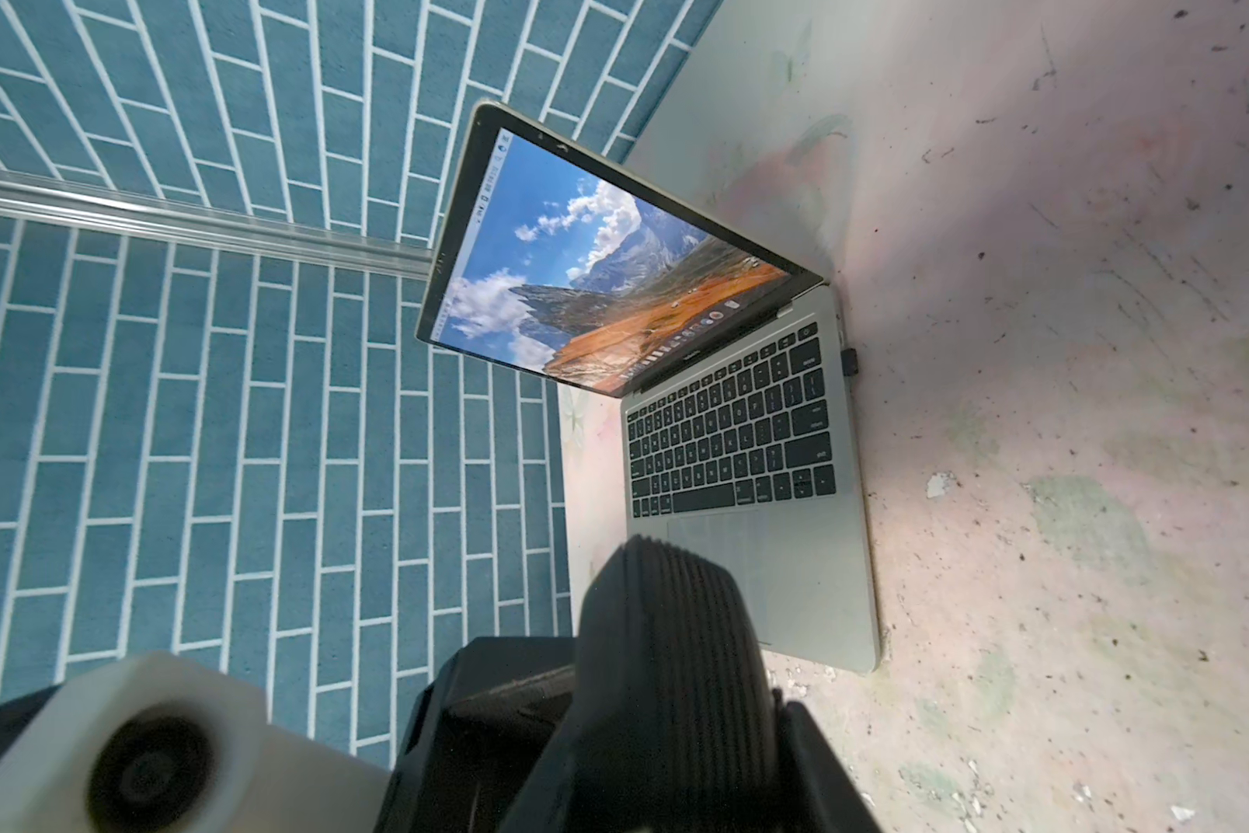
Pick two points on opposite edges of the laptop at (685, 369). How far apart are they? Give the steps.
Real span: about 28.3 cm
Endpoints: (457, 174), (865, 523)
Span in pixels = sqrt((865 - 457)^2 + (523 - 174)^2) = 537 px
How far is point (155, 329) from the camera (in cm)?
60.8
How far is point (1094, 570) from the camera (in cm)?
20.9
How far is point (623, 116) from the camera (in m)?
0.574
